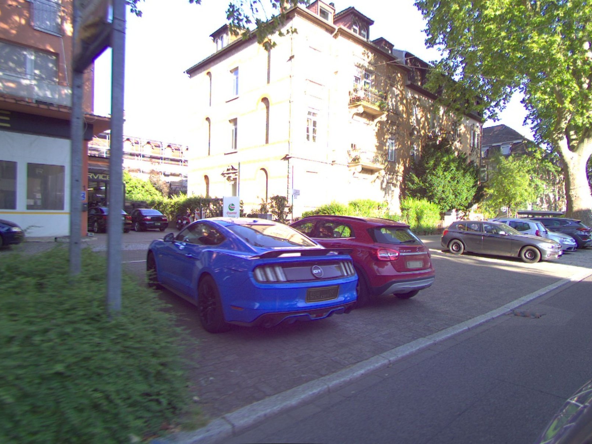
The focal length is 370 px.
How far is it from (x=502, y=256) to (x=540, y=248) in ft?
4.82

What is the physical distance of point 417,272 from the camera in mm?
6020

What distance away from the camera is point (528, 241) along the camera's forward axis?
13873mm

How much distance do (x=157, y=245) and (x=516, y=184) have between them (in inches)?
1673

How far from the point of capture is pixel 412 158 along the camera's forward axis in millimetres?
29878

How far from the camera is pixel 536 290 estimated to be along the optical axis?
8.47 metres

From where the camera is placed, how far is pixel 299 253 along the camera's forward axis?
4361 millimetres

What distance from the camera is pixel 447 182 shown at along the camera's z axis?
2764 cm

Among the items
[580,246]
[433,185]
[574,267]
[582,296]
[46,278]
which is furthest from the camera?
[433,185]

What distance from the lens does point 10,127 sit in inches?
493

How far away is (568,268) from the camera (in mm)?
12102

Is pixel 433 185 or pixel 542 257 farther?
pixel 433 185

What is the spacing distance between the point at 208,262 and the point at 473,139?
42.3 metres

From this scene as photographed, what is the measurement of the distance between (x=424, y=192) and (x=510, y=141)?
36.4 meters

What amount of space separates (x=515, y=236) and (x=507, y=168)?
3074 centimetres

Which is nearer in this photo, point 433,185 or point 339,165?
point 339,165

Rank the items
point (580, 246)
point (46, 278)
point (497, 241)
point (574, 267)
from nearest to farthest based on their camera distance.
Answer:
point (46, 278)
point (574, 267)
point (497, 241)
point (580, 246)

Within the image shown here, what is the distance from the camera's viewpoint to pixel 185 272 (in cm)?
543

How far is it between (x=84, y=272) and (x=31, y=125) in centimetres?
1210

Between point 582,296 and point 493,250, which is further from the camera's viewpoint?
point 493,250

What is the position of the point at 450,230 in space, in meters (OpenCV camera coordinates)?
(6.61, 0.34, 15.94)

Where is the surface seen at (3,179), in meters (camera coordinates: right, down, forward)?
(-10.25, -1.44, 12.50)

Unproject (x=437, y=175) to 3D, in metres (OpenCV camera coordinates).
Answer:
(10.59, -3.37, 27.86)
